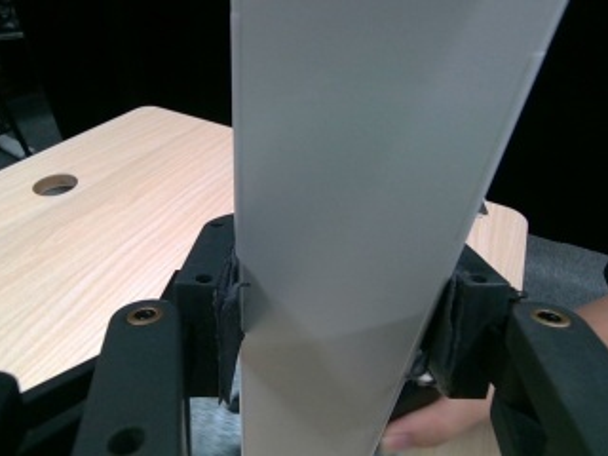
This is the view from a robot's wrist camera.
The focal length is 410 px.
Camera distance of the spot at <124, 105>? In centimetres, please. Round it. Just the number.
132
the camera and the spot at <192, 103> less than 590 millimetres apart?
No.
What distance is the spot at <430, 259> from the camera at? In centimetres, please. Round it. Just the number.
8
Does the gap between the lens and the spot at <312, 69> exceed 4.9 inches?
No.
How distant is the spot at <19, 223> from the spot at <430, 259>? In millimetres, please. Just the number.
468
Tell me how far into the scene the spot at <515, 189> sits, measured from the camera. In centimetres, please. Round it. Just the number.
104
